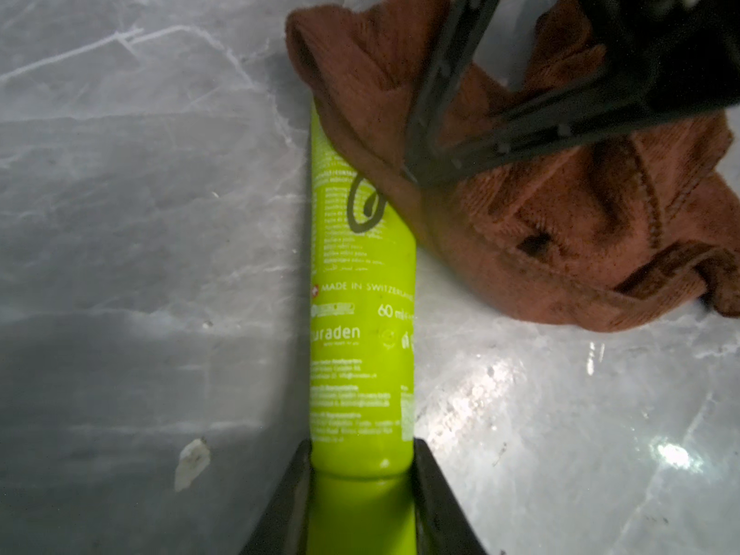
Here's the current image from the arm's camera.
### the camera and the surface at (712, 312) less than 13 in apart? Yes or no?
yes

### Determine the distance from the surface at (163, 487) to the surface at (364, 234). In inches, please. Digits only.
3.5

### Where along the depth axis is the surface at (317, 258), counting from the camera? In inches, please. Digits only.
3.9

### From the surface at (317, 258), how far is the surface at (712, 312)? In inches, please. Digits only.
7.0

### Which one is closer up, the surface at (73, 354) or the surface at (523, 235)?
surface at (73, 354)

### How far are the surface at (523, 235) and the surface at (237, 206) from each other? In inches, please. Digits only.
4.1

